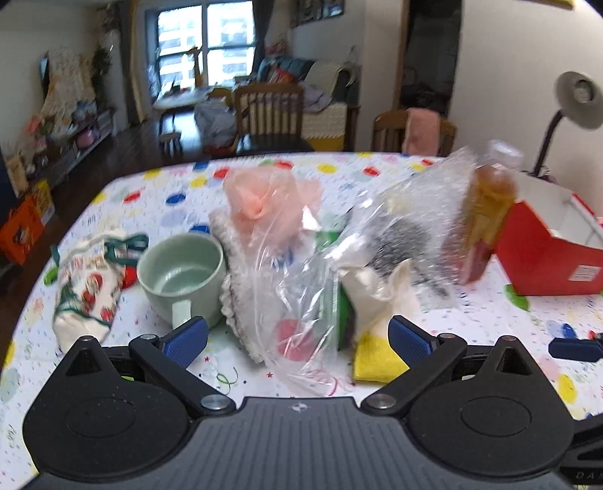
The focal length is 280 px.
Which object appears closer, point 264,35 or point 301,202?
point 301,202

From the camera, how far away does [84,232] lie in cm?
39.7

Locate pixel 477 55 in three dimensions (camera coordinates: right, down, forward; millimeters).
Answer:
(740, -813, 785)

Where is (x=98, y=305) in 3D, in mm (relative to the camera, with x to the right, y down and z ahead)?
(-230, 62, 259)

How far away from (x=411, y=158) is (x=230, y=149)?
6.589ft

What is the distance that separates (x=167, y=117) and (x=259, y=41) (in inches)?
80.08

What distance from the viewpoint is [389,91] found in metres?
1.900

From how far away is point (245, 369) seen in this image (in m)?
0.243

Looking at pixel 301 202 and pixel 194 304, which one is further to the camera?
pixel 301 202

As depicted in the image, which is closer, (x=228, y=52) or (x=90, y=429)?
(x=90, y=429)

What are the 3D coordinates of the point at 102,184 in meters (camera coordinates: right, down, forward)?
(-1.863, -0.628, 2.143)

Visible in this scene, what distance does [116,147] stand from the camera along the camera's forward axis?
2968 mm

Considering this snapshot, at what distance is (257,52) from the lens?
372.2 centimetres

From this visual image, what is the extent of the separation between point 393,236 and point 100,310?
35.5 centimetres

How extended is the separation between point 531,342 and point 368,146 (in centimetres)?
214.6

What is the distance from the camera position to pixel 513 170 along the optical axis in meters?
0.238

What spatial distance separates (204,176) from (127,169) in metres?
2.502

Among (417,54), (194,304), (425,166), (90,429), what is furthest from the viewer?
(417,54)

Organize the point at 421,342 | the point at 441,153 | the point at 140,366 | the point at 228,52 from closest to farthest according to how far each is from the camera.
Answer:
the point at 140,366 → the point at 421,342 → the point at 441,153 → the point at 228,52

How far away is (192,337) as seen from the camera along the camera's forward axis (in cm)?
11.6

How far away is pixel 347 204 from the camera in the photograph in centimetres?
47.1

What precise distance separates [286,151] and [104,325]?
142.7 cm

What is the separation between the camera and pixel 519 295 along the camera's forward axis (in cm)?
31.4
